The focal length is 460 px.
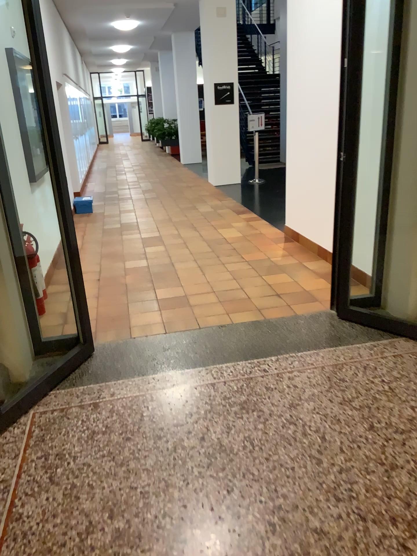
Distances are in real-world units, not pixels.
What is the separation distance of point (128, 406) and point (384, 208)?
7.15ft

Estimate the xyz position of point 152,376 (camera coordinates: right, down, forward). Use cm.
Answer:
(-34, 63, 280)

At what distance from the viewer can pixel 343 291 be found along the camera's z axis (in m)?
3.28

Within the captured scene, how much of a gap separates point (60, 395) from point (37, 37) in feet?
6.43

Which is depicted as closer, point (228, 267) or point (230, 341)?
point (230, 341)

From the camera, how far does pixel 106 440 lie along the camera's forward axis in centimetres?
225

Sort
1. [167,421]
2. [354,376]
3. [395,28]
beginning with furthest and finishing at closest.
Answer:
[395,28]
[354,376]
[167,421]

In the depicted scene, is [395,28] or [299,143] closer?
[395,28]

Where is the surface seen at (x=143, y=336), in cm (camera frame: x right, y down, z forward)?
(-46, 46, 329)

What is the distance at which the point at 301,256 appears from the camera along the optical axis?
4.78m

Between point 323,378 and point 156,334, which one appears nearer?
point 323,378

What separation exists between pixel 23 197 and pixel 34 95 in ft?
5.56

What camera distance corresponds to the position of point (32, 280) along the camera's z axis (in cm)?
302

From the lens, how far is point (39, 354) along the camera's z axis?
10.2 feet

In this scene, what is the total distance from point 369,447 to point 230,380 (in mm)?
866

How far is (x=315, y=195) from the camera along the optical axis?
4.75m

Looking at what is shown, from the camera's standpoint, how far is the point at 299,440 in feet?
7.18

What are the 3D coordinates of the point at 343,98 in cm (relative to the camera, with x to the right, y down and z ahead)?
(85, -109, 289)

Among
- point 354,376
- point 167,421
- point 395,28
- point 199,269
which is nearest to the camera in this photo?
point 167,421

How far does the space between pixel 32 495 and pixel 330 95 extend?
3895 mm

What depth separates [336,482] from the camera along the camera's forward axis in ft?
6.36

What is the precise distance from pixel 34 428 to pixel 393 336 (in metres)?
2.29

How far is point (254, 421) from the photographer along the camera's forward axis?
7.68 ft
